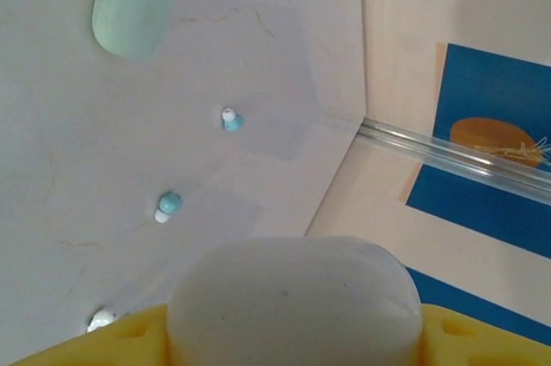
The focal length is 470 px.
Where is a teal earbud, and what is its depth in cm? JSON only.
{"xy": [229, 121], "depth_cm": 43.0}
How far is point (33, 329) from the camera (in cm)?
30.3
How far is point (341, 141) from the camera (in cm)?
80.4
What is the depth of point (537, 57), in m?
0.634
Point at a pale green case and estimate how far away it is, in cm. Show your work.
Location: (134, 6)
Endpoints: (95, 0), (169, 15)
Span in the image = sqrt((169 - 95)^2 + (15 - 0)^2) = 76 px
True span: about 4.3 cm
Depth = focal length * true span / span in the image = 470 * 4.3 / 76 = 26.6 cm
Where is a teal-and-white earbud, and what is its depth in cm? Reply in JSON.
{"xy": [166, 206], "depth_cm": 38.1}
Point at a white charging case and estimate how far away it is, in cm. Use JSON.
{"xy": [295, 327], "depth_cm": 7.3}
